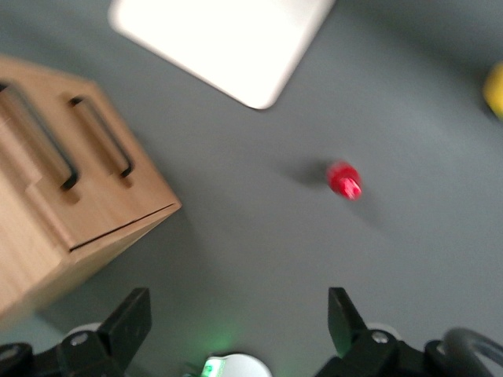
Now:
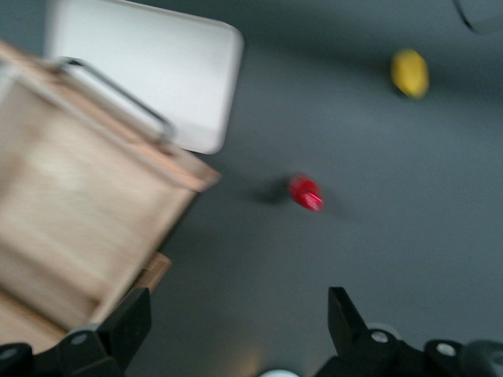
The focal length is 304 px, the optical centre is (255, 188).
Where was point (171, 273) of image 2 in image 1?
[177, 219]
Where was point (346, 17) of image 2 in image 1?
[460, 4]
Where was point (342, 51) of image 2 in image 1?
[439, 42]
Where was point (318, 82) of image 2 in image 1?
[400, 70]
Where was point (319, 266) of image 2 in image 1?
[328, 266]
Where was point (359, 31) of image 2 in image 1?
[469, 24]
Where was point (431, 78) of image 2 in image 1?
out of view
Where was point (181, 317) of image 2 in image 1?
[171, 266]
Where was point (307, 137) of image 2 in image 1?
[366, 126]
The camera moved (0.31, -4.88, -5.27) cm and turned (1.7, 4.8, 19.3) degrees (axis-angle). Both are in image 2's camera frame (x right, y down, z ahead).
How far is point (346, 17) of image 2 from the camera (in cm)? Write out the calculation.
Same point in image 1: (460, 4)
Lens distortion: small
Corrected for the turn = (460, 4) rotated by (-1.7, -4.8, -19.3) degrees = (357, -26)
Parallax in y = -26 - 17 = -43 px
Pixels from centre = -26 - 188 = -214 px
Depth = (focal length * move down - pixels from centre * move ahead) / parallax = (304 * (-4.88) - (-214) * (-5.27)) / (-43) = (-1483.52 - 1127.78) / (-43) = -2611.3 / (-43) = 60.7 cm
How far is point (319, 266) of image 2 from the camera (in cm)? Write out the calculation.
Same point in image 1: (328, 266)
Lens distortion: small
Corrected for the turn = (328, 266) rotated by (-1.7, -4.8, -19.3) degrees = (325, 250)
Parallax in y = 250 - 266 = -16 px
Pixels from centre = 250 - 188 = 62 px
Depth = (focal length * move down - pixels from centre * move ahead) / parallax = (304 * (-4.88) - 62 * (-5.27)) / (-16) = (-1483.52 - (-326.74)) / (-16) = -1156.78 / (-16) = 72.3 cm
